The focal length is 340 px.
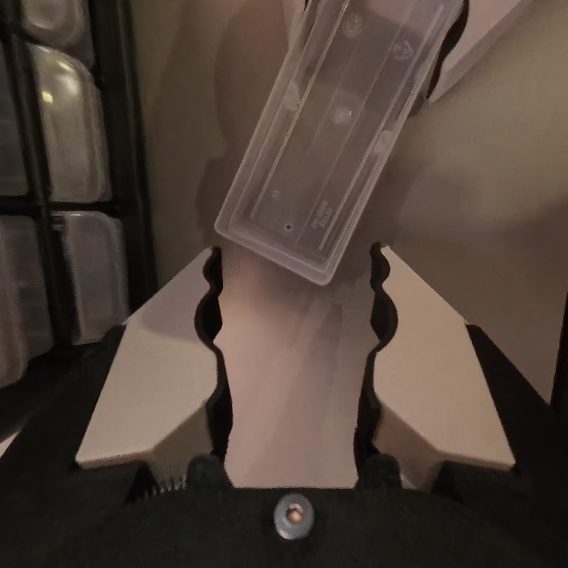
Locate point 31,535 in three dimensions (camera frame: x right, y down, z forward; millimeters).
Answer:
(-38, 38, 52)

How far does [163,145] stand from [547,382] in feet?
0.810

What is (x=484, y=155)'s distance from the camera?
163 mm

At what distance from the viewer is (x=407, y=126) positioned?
0.544 feet

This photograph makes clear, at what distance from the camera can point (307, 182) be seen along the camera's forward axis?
171 millimetres

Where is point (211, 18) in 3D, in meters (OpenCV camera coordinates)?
(-0.036, -0.134, 0.170)

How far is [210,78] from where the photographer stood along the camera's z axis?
0.576 feet

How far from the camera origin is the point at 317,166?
6.67 inches

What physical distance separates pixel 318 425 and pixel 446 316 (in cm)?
13.9

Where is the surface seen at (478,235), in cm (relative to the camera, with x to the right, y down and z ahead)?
(10.2, -2.5, 17.0)

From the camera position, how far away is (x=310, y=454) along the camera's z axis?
0.208 meters

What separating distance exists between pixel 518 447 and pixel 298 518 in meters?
0.042

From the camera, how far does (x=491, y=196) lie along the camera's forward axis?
0.166 m

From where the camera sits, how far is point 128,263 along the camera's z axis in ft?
0.590

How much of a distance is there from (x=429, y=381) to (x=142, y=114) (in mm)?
192

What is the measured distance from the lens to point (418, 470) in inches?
2.51
